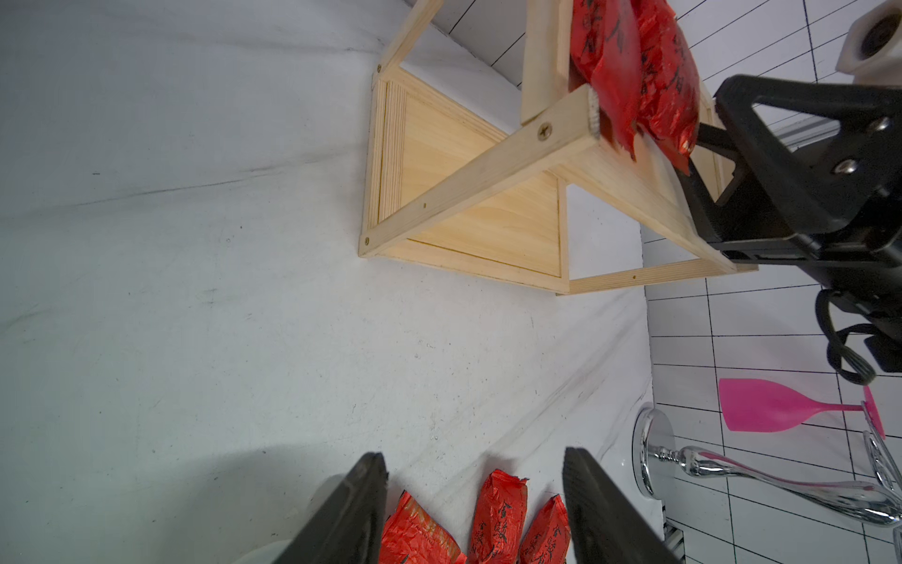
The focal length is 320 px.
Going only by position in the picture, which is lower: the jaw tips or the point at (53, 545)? In the picture, the point at (53, 545) appears lower than the jaw tips.
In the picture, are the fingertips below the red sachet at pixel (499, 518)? No.
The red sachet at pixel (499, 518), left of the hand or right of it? Looks like right.
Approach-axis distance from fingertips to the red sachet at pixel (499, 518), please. Around 122 mm to go.
